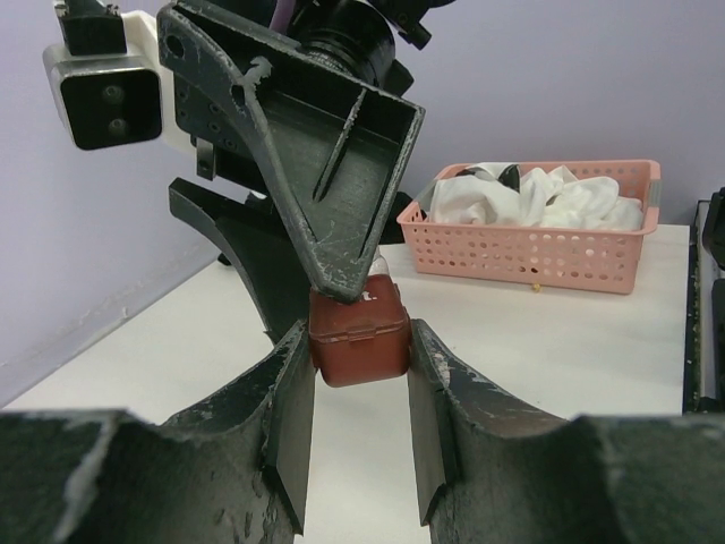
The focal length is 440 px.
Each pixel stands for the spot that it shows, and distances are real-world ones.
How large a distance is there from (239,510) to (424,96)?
763 mm

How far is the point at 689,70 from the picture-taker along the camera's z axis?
0.55 m

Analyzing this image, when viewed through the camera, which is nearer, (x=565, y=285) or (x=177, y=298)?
(x=565, y=285)

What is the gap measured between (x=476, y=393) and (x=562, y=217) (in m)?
0.52

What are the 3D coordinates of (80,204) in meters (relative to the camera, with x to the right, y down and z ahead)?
(-0.420, -0.097, 0.637)

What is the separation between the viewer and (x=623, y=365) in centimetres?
40.8

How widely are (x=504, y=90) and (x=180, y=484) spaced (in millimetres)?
733

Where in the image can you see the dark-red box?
[360,329]

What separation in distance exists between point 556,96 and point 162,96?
1.958ft

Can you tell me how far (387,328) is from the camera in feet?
0.40

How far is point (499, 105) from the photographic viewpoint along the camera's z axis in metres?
0.69

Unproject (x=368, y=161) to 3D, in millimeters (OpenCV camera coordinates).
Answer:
(0, -39, 158)

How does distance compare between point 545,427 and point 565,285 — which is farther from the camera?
point 565,285

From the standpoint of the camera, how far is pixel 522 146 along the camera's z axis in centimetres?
70.6

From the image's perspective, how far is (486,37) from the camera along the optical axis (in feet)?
2.12

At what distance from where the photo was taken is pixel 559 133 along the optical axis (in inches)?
26.26

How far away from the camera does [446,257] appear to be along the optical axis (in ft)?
1.89

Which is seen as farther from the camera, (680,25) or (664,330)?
(680,25)
